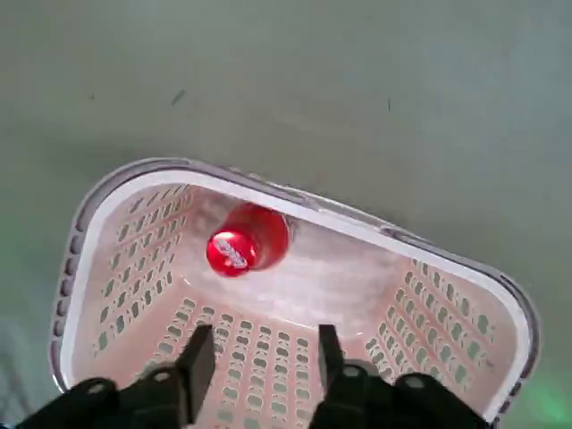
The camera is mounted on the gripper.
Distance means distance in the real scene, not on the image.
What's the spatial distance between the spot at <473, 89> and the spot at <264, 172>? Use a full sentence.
Taking depth into account, the spot at <473, 89> and the spot at <264, 172> are 21.7 centimetres apart.

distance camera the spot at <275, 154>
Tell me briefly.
The spot at <275, 154> is at a depth of 35.3 centimetres.

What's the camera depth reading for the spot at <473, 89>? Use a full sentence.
The distance between the lens and the spot at <473, 89> is 32.8 centimetres.

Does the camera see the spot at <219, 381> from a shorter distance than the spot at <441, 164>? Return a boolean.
True

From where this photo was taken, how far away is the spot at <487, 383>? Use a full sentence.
Judging by eye, the spot at <487, 383> is 21.2 centimetres from the camera.

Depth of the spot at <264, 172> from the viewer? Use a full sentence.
Seen from the camera, the spot at <264, 172> lies at a depth of 36.0 centimetres.

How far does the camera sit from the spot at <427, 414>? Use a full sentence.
The spot at <427, 414> has a depth from the camera of 8.7 centimetres.

